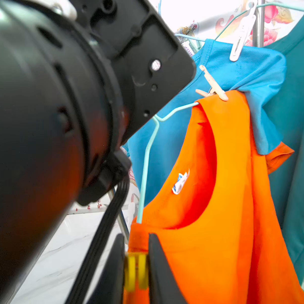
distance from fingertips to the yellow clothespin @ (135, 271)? About 1.3 cm from the yellow clothespin @ (135, 271).
